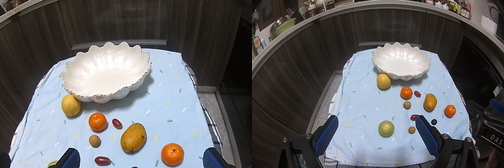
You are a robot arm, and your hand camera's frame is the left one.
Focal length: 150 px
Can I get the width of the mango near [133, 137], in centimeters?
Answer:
Around 6.7 centimeters.
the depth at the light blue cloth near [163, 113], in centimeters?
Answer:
Around 38.5 centimeters.
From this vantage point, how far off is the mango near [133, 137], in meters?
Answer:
Around 0.306 meters.
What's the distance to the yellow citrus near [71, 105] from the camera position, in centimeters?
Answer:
Around 36.1 centimeters.
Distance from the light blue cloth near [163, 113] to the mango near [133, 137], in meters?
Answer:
Around 0.116 meters.
